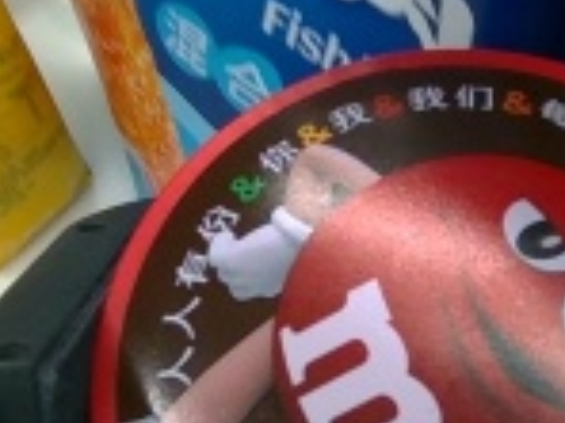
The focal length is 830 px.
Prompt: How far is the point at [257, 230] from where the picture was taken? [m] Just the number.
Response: 0.078

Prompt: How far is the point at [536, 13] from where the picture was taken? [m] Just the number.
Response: 0.086

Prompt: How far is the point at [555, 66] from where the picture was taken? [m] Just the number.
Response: 0.080

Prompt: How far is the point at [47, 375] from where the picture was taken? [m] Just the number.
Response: 0.069

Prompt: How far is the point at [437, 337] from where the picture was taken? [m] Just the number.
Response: 0.071

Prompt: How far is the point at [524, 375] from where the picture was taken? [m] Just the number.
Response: 0.069

